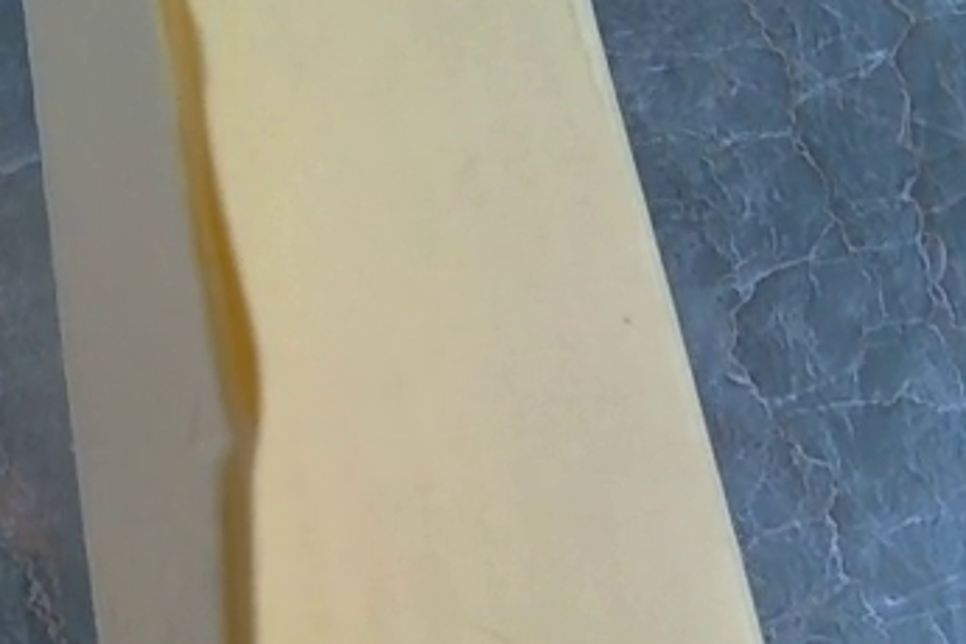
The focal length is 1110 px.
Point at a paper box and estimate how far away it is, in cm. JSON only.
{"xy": [441, 488], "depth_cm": 6.5}
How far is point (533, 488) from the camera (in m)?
0.07
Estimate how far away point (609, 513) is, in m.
0.07
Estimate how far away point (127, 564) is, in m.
0.07
